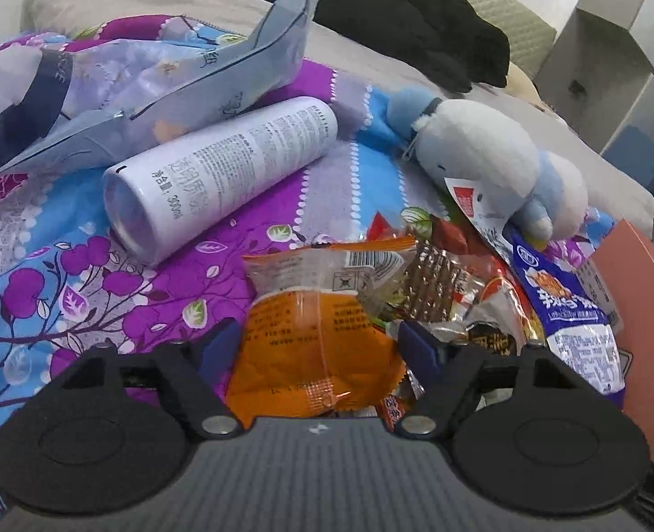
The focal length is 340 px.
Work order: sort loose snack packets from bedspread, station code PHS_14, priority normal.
How far would I have to move to get from the white-and-blue plush toy located at 488,161 to the purple-and-blue floral bedspread located at 95,278 in a straight line, in cm? Answer in JSON.

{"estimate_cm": 30.7}

From where the camera stands, is the white spray can located at 222,170 or the purple-and-blue floral bedspread located at 95,278 closer? Answer in JSON.

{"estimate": "purple-and-blue floral bedspread"}

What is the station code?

PHS_14

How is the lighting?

The scene is lit by soft, fairly even light without harsh shadows.

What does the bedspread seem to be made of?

Printed fabric

Check whether pixel 385,258 lies at a greater depth than pixel 149,55. Answer in JSON.

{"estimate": false}

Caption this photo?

A gripper reaches toward snack packets on a colourful floral bedspread, with a white can and a plush toy nearby.

Where along the depth axis is the white-and-blue plush toy located at 488,161, counting from the camera, in cm? Answer in JSON.

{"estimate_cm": 26.6}

